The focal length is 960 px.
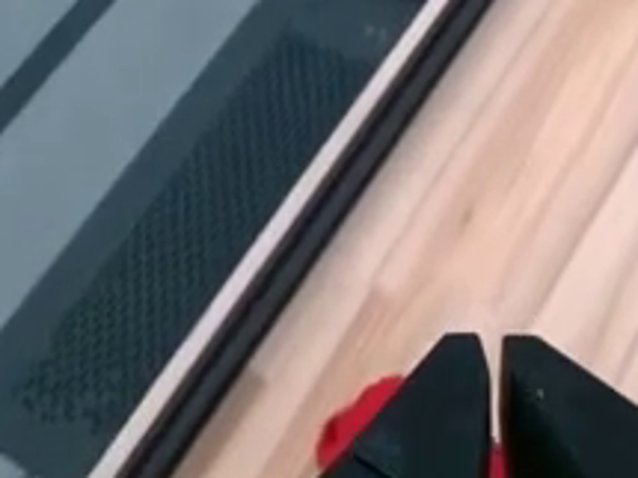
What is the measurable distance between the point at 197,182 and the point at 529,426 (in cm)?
74.7

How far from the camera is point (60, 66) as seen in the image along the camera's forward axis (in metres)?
1.83

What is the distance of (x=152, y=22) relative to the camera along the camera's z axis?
184.0cm

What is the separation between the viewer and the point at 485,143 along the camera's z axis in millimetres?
592

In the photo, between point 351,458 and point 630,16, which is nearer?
point 351,458

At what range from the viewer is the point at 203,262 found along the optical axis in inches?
30.87

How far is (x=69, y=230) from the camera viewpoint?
164.8 cm

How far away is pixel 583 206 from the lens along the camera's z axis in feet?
1.84

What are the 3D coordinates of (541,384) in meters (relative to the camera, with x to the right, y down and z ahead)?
(0.021, 0.014, 0.089)

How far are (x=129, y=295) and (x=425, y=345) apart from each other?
32.2cm

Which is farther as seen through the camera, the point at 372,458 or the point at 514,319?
the point at 514,319

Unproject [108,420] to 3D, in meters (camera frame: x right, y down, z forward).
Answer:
(-0.156, 0.135, 0.740)

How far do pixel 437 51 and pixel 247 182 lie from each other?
24.3 centimetres

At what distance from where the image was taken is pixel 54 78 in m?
1.81

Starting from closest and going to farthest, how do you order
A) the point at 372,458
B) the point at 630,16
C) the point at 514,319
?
1. the point at 372,458
2. the point at 514,319
3. the point at 630,16

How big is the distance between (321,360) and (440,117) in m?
0.17

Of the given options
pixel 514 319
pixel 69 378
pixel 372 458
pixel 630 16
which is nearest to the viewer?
pixel 372 458

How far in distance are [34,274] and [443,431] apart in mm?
1615

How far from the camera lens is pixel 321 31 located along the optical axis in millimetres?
866

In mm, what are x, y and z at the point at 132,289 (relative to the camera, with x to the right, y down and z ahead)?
(-147, 40, 786)

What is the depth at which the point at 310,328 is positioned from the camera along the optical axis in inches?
22.11

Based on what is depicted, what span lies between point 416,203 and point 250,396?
15.1cm

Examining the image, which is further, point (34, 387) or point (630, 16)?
point (34, 387)
